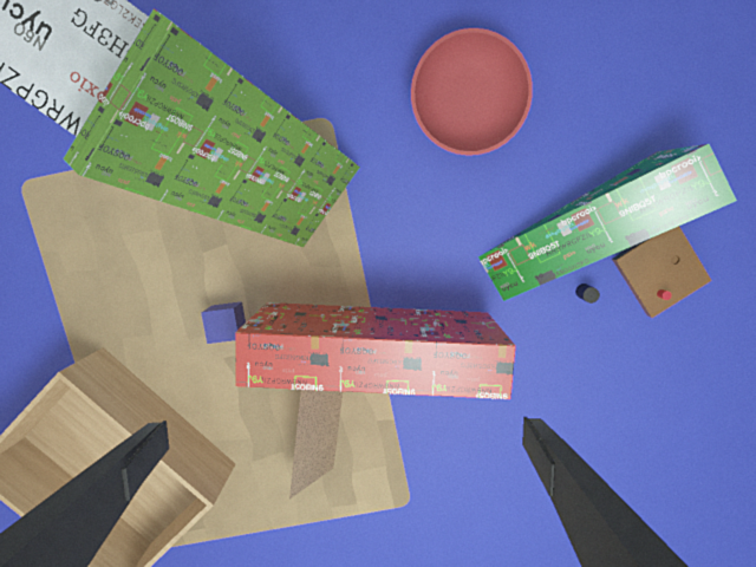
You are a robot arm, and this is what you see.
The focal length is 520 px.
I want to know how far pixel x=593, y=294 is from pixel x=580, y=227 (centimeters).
Approx. 6.3 cm

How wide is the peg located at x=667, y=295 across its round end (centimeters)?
Approx. 0.8 cm

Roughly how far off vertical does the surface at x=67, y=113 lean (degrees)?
Approx. 90°

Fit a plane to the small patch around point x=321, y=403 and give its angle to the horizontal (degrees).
Approx. 61°

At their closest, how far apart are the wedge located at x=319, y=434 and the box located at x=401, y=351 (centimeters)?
Approx. 1.2 cm

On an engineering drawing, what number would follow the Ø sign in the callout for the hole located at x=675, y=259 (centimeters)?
Approx. 0.8 cm

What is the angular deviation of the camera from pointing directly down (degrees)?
Approx. 10°

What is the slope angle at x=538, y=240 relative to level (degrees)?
Approx. 22°

